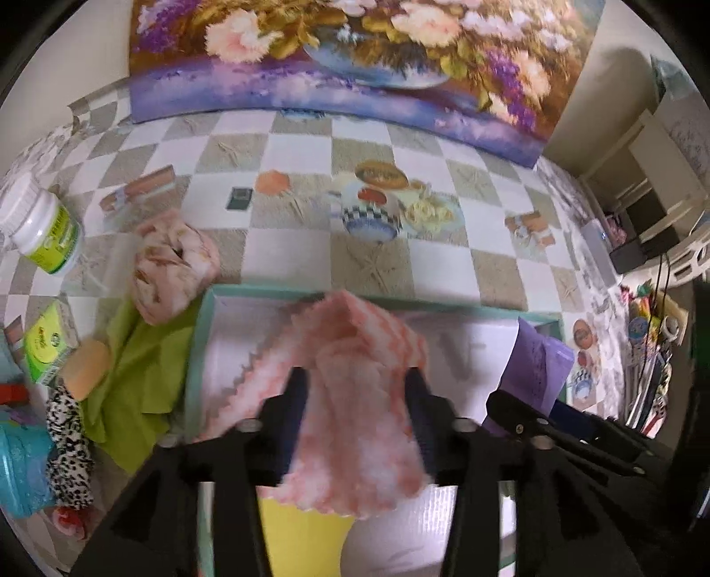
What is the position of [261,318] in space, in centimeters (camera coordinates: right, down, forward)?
(-6.2, 0.9, 17.5)

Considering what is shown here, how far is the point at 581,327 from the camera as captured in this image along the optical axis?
256 mm

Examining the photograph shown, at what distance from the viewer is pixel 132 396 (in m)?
0.134

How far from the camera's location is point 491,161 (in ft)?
0.994

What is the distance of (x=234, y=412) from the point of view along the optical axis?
0.471ft

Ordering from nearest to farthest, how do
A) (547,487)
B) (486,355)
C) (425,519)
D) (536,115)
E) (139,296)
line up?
(547,487) < (139,296) < (425,519) < (486,355) < (536,115)

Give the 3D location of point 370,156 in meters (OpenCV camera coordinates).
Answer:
(0.017, -0.152, 0.250)

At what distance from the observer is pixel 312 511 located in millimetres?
117

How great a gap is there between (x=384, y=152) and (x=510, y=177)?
0.192m

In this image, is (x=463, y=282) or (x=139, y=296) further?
(x=463, y=282)

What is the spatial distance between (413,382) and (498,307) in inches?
6.53

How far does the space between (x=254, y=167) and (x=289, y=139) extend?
0.175ft

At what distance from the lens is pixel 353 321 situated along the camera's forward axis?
0.140 m

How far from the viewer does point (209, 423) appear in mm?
137

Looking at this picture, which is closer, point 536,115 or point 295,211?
point 295,211

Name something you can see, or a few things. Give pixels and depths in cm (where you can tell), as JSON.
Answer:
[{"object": "green carton", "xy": [43, 342]}, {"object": "green cloth", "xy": [132, 377], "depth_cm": 13.6}, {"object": "teal-rimmed white box", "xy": [200, 337], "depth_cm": 14.2}, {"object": "orange sponge", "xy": [87, 368]}, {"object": "flower painting", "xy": [345, 58]}, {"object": "leopard-print fabric", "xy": [70, 449]}]

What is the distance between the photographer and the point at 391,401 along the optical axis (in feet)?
0.434

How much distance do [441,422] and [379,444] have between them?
5.6cm
